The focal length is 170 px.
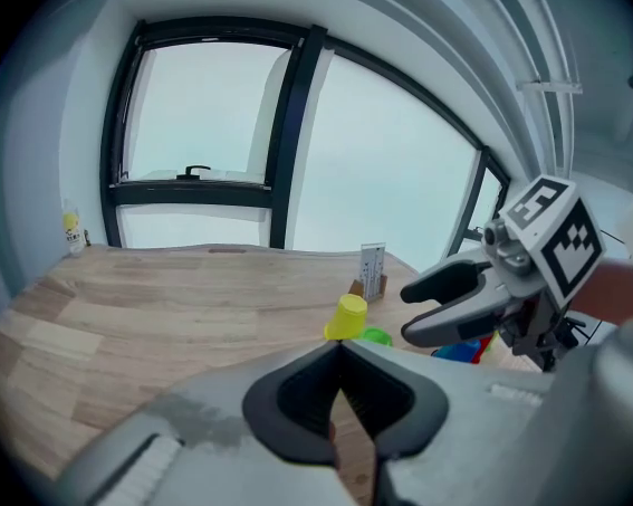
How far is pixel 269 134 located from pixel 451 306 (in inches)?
36.21

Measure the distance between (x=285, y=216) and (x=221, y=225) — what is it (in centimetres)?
33.7

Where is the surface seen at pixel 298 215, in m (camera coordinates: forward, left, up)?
(0.932, 0.101, 0.212)

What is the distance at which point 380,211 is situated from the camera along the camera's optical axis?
1.054m

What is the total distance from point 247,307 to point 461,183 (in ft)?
5.941

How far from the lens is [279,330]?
11.33 inches

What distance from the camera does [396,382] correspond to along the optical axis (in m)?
0.052

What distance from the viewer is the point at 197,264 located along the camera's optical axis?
0.436m

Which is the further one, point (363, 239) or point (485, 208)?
point (485, 208)

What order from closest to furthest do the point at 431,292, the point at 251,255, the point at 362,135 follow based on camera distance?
the point at 431,292
the point at 251,255
the point at 362,135

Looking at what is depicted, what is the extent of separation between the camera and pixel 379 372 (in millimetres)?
64

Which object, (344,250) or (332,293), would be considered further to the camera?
(344,250)

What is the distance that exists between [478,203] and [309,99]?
6.077 ft

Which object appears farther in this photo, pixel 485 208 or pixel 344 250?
pixel 485 208

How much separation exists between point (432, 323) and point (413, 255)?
1.411 m

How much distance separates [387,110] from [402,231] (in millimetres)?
841

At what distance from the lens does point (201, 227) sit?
78.6 cm

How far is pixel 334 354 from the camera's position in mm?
94

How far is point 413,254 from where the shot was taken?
1309mm

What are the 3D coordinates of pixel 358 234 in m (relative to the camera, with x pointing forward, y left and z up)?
(1.083, -0.279, 0.126)

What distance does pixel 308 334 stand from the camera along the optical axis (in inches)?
11.32

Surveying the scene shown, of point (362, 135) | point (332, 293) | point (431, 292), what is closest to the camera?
point (431, 292)

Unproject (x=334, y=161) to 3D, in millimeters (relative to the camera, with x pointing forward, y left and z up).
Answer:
(852, -91, 502)
